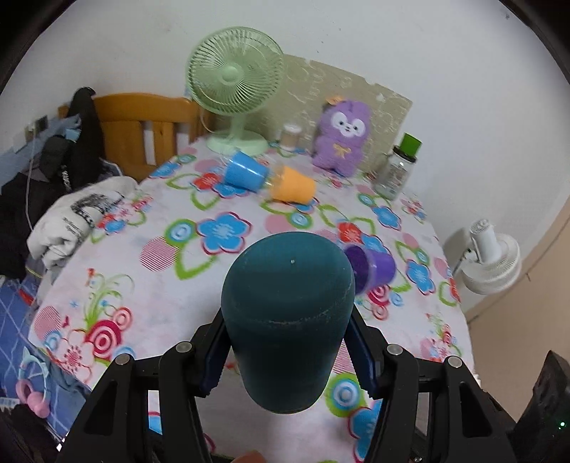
[request] The wooden chair at pixel (x=143, y=125) is further than the dark teal cup at pixel (x=289, y=313) by how much? Tell me briefly.
[reply] Estimated 52.3cm.
[request] I need to know: is the point at (x=299, y=108) nearer the camera than the point at (x=157, y=263) is? Reply YES or NO.
[reply] NO
[request] how far away is the point at (x=332, y=326) from the camera in this shot
Tell me briefly.
[reply] The depth is 7.6cm.
[request] Check which of the point at (x=395, y=412) and the point at (x=280, y=252) is farther from the camera. Tell me briefly.
[reply] The point at (x=280, y=252) sits farther back.
[request] Distance of the point at (x=319, y=257) from the lens? Tell me briefly.
[reply] Depth: 9.0cm.
